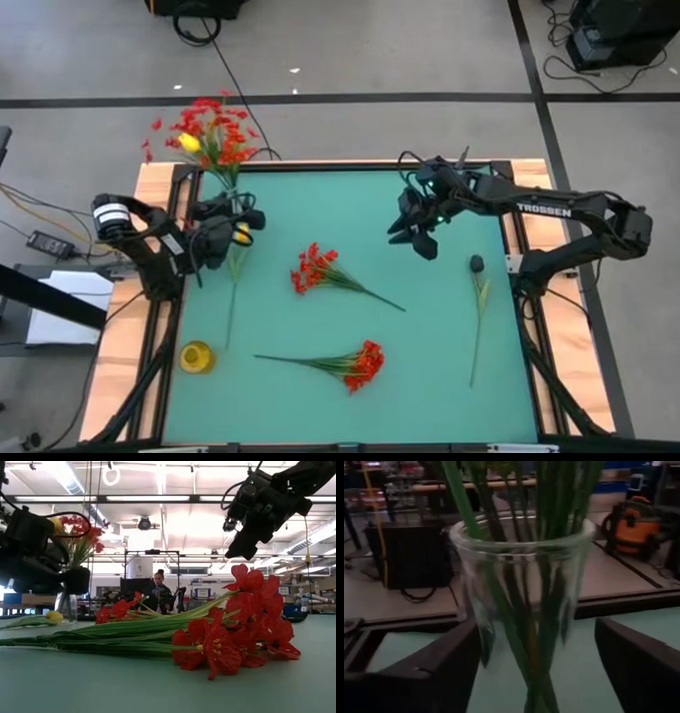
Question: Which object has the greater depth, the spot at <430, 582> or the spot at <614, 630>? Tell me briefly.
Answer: The spot at <430, 582> is further away.

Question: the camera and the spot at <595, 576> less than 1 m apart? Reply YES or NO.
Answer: NO

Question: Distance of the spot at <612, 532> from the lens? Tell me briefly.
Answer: Estimated at 2.67 m.

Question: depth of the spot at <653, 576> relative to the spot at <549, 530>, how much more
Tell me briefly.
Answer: Estimated 2.09 m.

